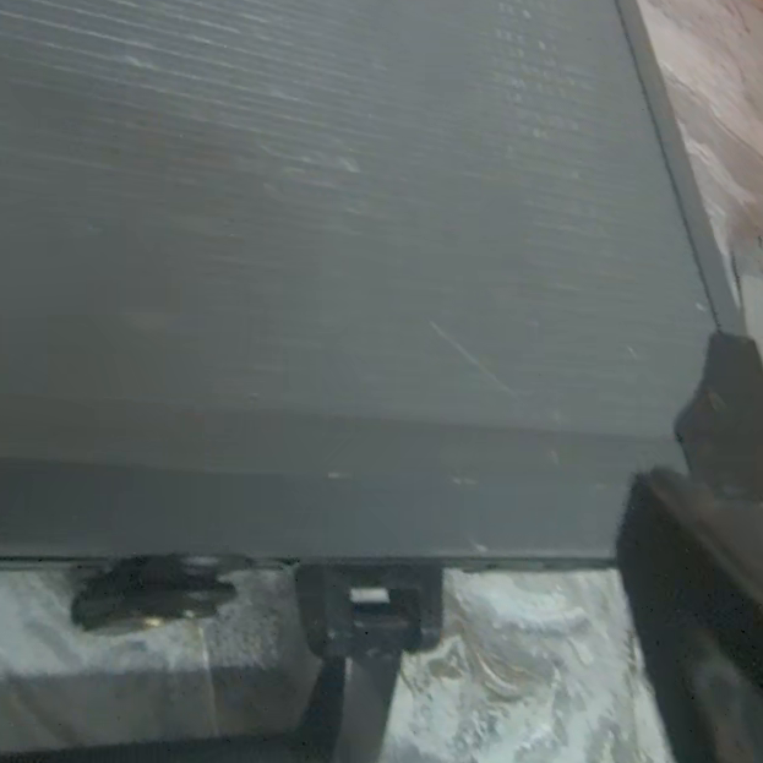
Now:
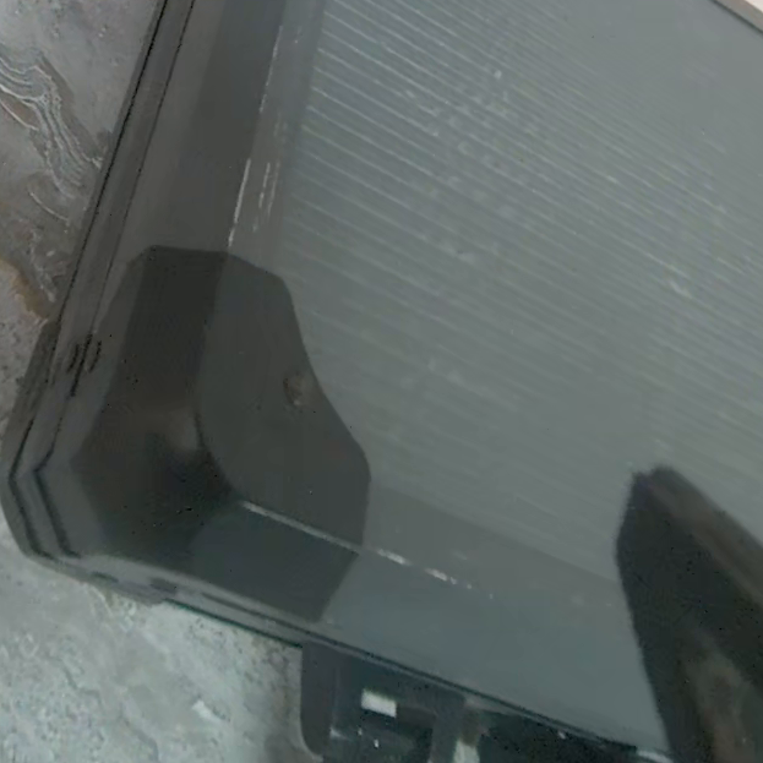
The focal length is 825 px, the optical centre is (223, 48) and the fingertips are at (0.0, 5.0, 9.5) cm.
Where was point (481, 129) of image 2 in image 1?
out of view
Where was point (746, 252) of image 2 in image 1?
[241, 9]
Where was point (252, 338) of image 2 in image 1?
out of view
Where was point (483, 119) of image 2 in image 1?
out of view
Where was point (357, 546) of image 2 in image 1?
out of view
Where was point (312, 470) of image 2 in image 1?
out of view
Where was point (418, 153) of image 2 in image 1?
out of view
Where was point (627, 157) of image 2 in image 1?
out of view
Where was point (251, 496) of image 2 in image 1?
out of view
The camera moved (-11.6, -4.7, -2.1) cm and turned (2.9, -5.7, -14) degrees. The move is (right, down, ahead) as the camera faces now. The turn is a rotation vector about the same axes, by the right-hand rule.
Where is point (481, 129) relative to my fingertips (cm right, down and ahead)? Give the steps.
In image 1: out of view, so can't triangulate
Depth by eye ≈ 19.7 cm
Right of the camera = (x - centre x) · depth / focal length = (481 - 223) · 19.7 / 825 = 6.2 cm
Down from the camera = (y - centre y) · depth / focal length = (129 - 48) · 19.7 / 825 = 1.9 cm
Offset = (right, down, depth) - fingertips = (6.2, 1.9, 19.7) - (0.0, 5.0, 9.5) = (6.2, -3.1, 10.2) cm
Would the fingertips close on that exact spot? no
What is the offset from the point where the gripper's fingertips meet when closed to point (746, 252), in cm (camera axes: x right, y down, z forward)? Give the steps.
In image 1: (241, 9)
Lens distortion: small
Corrected for the turn = (241, 9) rotated by (-2.9, 5.7, 14) degrees = (327, 66)
Shift in x = 327 - 746 = -419 px
Pixels from centre = 327 - 223 = 104 px
Depth = (focal length · move right - pixels from centre · move ahead) / shift = (825 · (-11.6) - 104 · (-2.1)) / (-419) = (-9570 - (-218.4)) / (-419) = -9351.6 / (-419) = 22.3 cm
Right of the camera ≈ 14.2 cm
Down from the camera ≈ 5.2 cm
Offset = (right, down, depth) - fingertips = (14.2, 5.2, 22.3) - (0.0, 5.0, 9.5) = (14.2, 0.2, 12.8) cm
Would the fingertips close on that exact spot? no
